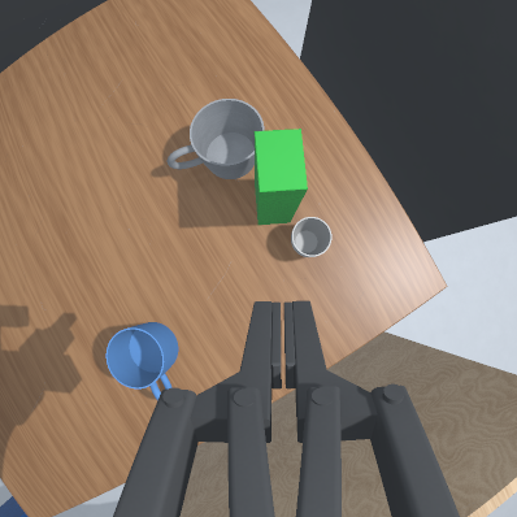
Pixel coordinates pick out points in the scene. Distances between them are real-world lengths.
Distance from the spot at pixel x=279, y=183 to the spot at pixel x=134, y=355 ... 33.2 cm
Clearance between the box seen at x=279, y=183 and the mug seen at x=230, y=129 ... 0.9 cm
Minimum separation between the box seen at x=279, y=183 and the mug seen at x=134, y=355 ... 19.4 cm
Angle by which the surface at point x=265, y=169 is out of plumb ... 89 deg
